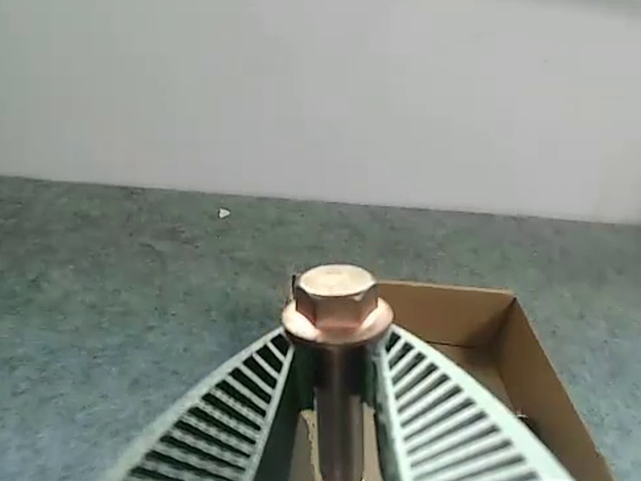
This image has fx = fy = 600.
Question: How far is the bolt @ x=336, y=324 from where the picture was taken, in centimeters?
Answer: 11.5 cm.

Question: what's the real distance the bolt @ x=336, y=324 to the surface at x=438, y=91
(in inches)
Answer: 15.8 in.

